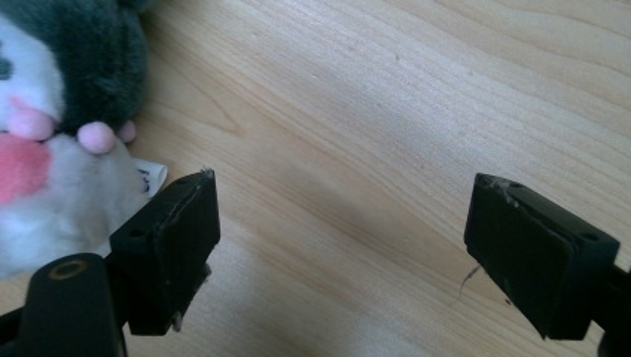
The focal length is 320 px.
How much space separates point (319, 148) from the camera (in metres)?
0.14

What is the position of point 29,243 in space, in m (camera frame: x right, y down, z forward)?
(-0.076, 0.017, 0.085)

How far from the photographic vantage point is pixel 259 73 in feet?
0.45

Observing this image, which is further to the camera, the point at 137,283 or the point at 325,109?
the point at 325,109

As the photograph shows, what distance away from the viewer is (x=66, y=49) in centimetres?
9.0

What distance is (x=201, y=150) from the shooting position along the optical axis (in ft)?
0.45

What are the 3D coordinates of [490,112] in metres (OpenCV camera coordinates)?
(0.077, -0.029, 0.141)

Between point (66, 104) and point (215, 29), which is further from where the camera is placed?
point (215, 29)

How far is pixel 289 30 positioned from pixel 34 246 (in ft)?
0.38

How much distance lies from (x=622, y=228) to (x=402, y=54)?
125 millimetres

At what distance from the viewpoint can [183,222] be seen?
7.4cm

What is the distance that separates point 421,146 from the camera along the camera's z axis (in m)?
0.14

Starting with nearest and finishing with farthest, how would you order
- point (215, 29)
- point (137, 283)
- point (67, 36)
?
point (137, 283), point (67, 36), point (215, 29)

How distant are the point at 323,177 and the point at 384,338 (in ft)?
0.25

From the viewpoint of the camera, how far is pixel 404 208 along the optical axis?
14.0 cm

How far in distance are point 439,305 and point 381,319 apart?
2.6 centimetres

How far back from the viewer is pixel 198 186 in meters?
0.08
